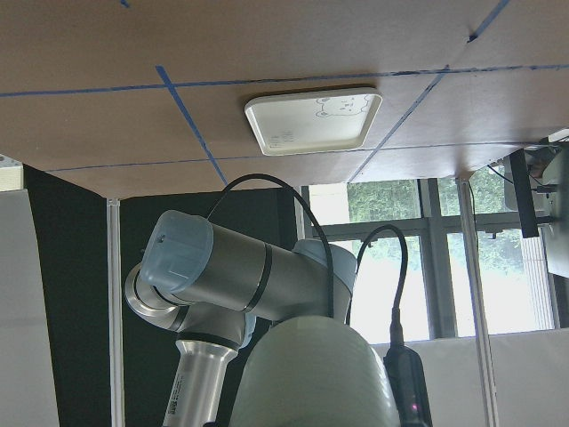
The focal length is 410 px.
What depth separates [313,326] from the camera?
0.780 ft

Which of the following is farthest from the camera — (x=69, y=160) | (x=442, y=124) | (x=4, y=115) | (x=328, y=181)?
(x=328, y=181)

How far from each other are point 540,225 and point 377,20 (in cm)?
108.7

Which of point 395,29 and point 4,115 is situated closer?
point 395,29

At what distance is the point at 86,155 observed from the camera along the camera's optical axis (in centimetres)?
88.6

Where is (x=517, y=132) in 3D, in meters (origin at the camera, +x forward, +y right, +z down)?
(0.948, 0.535, -0.190)

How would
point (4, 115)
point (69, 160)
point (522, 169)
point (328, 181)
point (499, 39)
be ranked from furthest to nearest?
point (328, 181) > point (522, 169) > point (69, 160) > point (4, 115) > point (499, 39)

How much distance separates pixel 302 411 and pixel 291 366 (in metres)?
0.032

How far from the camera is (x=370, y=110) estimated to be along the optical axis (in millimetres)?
727

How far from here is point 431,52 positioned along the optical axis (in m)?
0.545

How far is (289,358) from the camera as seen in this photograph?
0.215 m

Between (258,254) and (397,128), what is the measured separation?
1.806 feet

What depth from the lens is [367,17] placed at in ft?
1.494

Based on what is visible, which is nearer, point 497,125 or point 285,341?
point 285,341

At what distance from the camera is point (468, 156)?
3.750ft

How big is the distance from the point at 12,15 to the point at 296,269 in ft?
1.254

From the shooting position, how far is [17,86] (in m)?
0.556

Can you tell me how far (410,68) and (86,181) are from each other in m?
0.895

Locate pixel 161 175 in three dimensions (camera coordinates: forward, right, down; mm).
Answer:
(1118, -334, -109)

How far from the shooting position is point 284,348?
0.223m

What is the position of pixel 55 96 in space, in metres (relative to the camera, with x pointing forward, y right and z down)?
(0.593, -0.330, -0.172)

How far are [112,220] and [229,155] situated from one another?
0.582 m

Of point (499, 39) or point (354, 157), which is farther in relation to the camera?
point (354, 157)
